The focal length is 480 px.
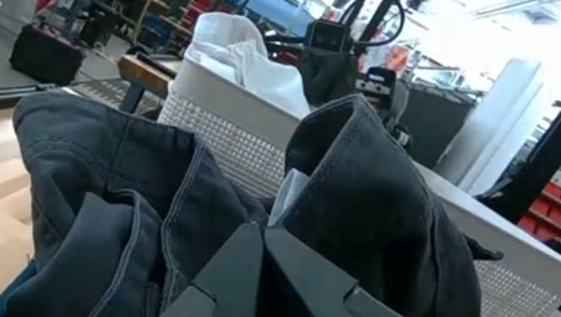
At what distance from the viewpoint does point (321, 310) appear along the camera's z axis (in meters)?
0.067

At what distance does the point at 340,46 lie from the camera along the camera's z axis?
2.041 feet

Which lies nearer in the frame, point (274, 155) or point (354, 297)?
point (354, 297)

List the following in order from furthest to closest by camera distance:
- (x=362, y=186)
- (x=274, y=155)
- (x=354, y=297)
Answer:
(x=274, y=155) → (x=362, y=186) → (x=354, y=297)

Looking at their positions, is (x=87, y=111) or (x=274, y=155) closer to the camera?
(x=87, y=111)

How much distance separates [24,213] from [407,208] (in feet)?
1.342

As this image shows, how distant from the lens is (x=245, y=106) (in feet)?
1.105

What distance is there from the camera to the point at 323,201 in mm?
157

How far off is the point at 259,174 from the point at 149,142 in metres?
0.146

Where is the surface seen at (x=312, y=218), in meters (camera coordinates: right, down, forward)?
(0.010, 0.020, 0.157)

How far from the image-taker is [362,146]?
0.161m

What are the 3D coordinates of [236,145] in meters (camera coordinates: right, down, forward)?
(-0.033, -0.010, 0.342)

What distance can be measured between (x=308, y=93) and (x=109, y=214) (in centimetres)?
42.2

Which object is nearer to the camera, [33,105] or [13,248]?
[33,105]

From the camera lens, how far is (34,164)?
0.580ft

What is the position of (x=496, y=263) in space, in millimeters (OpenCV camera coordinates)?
(156, 76, 366)

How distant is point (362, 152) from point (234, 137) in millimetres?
191

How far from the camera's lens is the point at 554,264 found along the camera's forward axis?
0.370 meters

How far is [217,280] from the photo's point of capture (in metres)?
0.074

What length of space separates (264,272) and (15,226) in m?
0.412

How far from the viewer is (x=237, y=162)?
344 millimetres

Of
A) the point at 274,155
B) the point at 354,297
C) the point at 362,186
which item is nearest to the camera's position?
the point at 354,297
